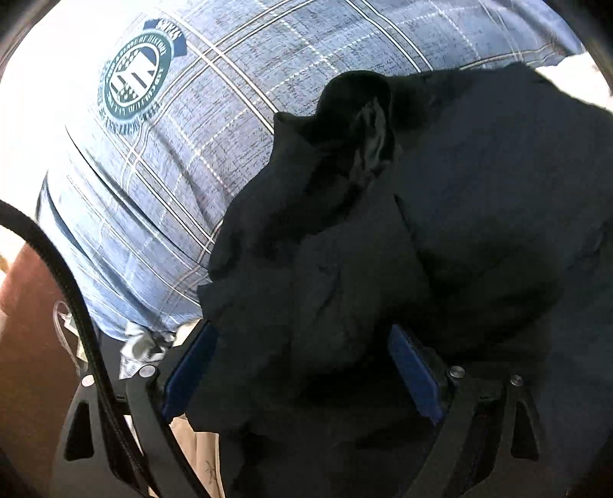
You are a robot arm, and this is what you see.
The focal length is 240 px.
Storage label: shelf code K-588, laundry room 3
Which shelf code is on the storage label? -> K-588
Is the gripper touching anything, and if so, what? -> Bunched black fabric
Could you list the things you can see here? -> A blue plaid cloth item with a round green patch, a bunched black cloth, a two-fingered gripper with blue pads, a dark cable and a reddish-brown surface.
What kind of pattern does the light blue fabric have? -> Plaid with pale lines
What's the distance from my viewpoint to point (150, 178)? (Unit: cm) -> 22.6
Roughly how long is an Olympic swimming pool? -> 50 metres
